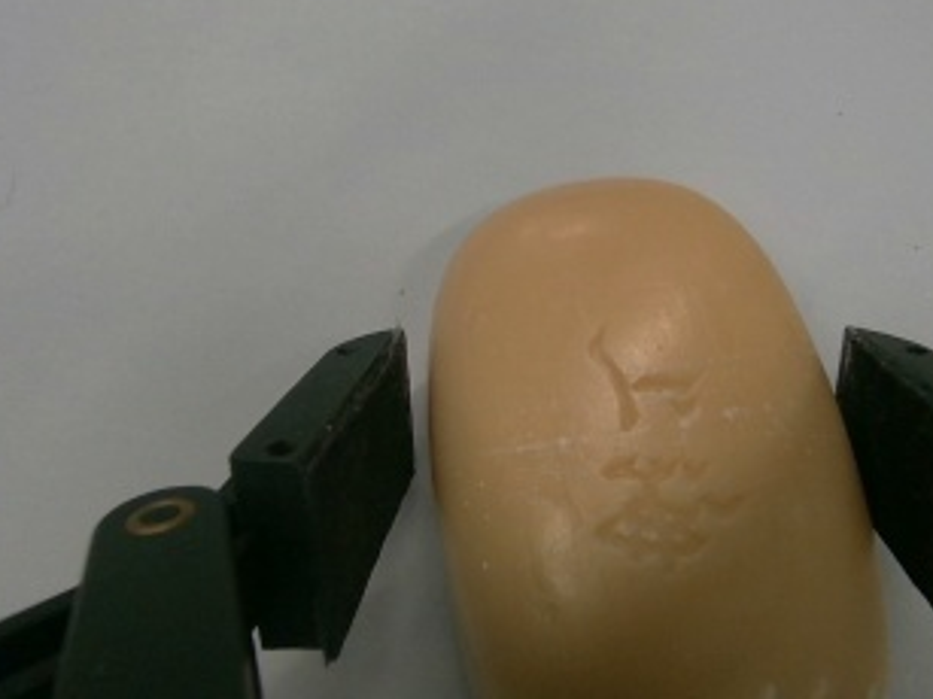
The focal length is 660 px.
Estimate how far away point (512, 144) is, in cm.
13.0
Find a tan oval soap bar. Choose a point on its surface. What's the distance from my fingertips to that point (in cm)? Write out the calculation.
Where the fingertips would meet: at (609, 378), depth ≈ 11.4 cm
Tan oval soap bar: at (657, 527), depth ≈ 6.8 cm
Forward = object depth − fingertip depth = 6.8 − 11.4 = -4.6 cm
Right of the fingertips ≈ 0.1 cm
Down from the fingertips ≈ 1.3 cm
Total distance = √(forward² + right² + down²) = √((-4.6)² + 0.1² + 1.3²) = 4.8 cm
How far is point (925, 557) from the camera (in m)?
0.07
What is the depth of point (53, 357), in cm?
11.5
